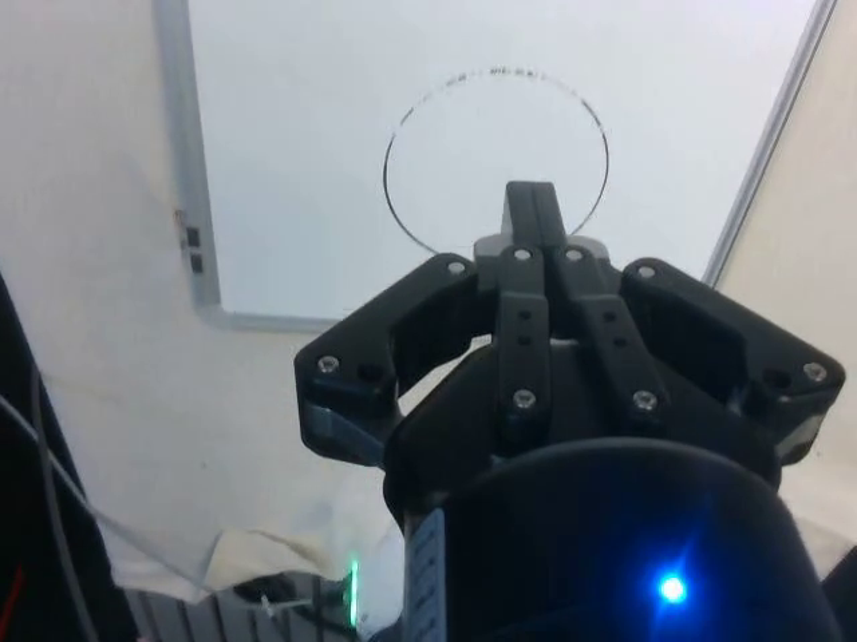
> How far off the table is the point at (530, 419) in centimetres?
39.0 centimeters
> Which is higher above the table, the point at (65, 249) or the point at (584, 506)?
the point at (584, 506)
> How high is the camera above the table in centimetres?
48.0 centimeters
